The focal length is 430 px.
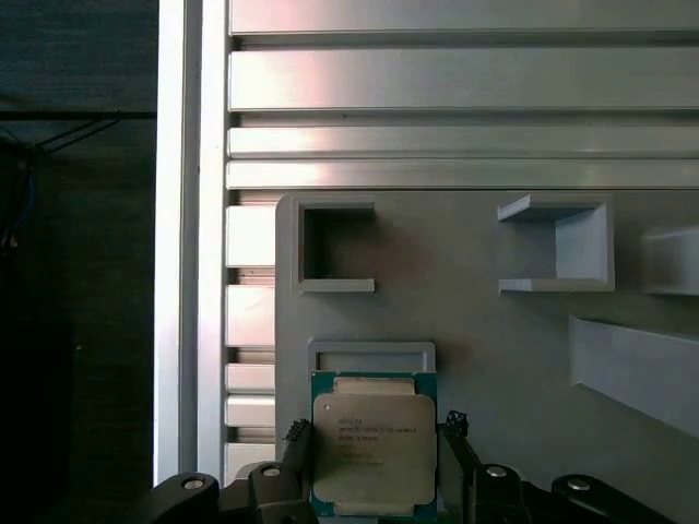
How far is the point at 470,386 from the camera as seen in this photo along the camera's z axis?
206 mm

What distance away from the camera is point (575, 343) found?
0.666 feet

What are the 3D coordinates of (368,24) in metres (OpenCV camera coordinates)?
(0.010, -0.123, 0.217)

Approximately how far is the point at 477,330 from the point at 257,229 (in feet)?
0.388

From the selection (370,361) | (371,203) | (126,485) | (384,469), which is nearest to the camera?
(384,469)

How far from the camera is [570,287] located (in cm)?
16.6

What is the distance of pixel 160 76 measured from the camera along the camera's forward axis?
0.220 meters

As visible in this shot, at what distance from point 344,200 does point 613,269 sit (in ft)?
0.354

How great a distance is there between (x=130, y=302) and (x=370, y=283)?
3.465ft

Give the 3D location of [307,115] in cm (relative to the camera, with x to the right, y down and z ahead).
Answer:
(-2.1, -7.8, 22.0)

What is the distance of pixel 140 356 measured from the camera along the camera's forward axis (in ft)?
3.480

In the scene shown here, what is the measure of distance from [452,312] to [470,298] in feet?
0.035

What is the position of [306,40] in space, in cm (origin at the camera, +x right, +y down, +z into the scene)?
(-2.2, -11.7, 22.1)

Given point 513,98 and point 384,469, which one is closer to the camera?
point 384,469

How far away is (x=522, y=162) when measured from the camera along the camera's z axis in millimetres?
213

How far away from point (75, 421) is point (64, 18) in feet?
3.390

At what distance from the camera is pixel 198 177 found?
8.78 inches

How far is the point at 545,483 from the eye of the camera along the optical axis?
203mm

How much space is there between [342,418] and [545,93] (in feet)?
0.598

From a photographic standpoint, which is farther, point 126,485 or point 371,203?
point 126,485

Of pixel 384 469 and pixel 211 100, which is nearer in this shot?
pixel 384 469

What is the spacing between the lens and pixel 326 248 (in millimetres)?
211

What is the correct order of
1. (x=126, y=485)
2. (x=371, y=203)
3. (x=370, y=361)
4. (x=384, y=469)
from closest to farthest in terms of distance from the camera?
(x=384, y=469) < (x=371, y=203) < (x=370, y=361) < (x=126, y=485)
